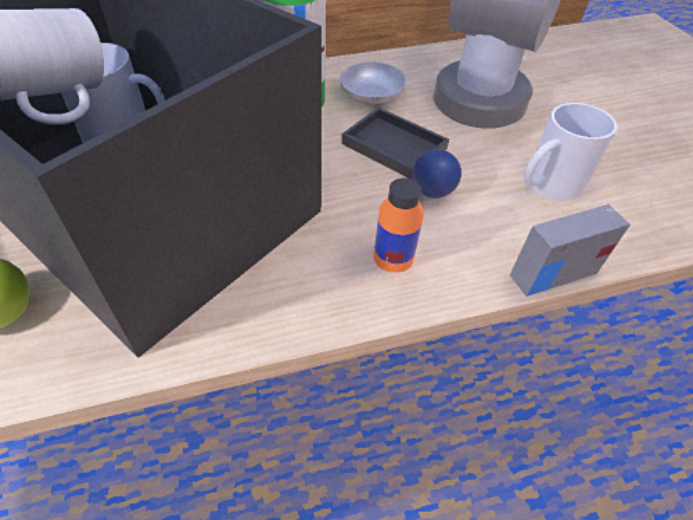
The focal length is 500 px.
Relative to the camera, the box located at (x=567, y=248) sits at a depth of 0.477 m.
The camera sees the spot at pixel (x=183, y=67) at a depth of 0.583 m.
Along the optical axis, the spot at pixel (x=56, y=154) is offset behind the bottle located at (x=398, y=226) by 0.154 m.
As for the mug located at (x=33, y=56) and the spot at pixel (x=557, y=154), the farther away is the spot at pixel (x=557, y=154).
By my estimate, the spot at pixel (x=519, y=113) is 0.703 m from the camera.
Checking the spot at pixel (x=173, y=10) against the spot at pixel (x=13, y=321), the one with less depth is the spot at pixel (x=13, y=321).
By my estimate, the spot at pixel (x=272, y=99) is 0.420 m from the camera.
The estimated distance from the bottle located at (x=398, y=226) to the box located at (x=567, y=248) is 0.157 m.
